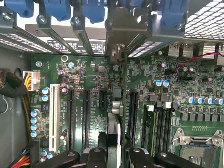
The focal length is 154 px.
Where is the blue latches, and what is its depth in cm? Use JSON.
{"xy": [56, 5], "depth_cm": 7.6}
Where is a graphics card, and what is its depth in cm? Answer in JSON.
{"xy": [114, 140], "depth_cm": 12.9}
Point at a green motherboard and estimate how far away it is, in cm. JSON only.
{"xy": [80, 73], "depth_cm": 20.0}
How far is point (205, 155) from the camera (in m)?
0.212
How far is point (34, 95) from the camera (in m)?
0.200
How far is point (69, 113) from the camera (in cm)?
20.3
